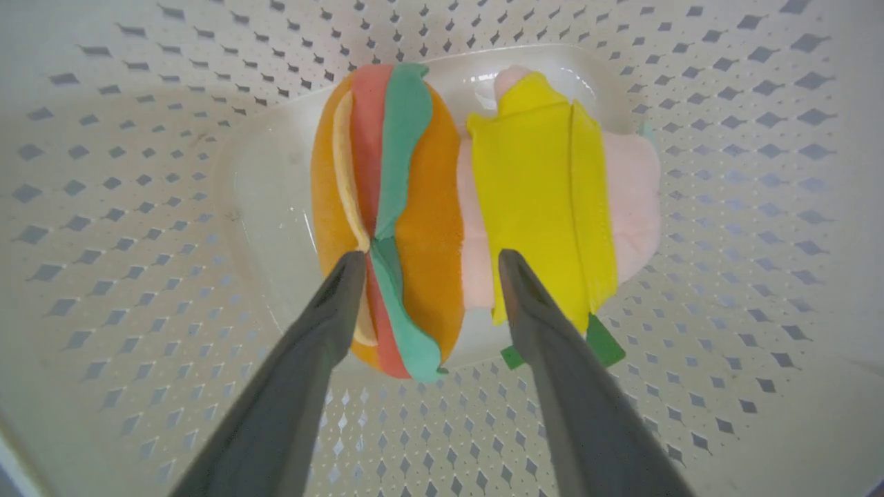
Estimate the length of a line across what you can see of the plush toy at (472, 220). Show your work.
Actual size ≈ 14.7 cm
Edge pixels: (314, 225), (660, 216)
Size in the image = sqrt((660 - 314)^2 + (225 - 216)^2) = 346 px
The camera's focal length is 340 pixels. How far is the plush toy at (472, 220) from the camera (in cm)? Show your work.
Depth = focal length * actual size / size in the image = 340 * 14.7 / 346 = 14.4 cm
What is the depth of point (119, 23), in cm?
8.8
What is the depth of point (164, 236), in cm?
15.8
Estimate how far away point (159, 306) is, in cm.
14.9
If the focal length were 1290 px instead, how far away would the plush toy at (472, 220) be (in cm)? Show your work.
Depth = focal length * actual size / size in the image = 1290 * 14.7 / 346 = 54.8 cm
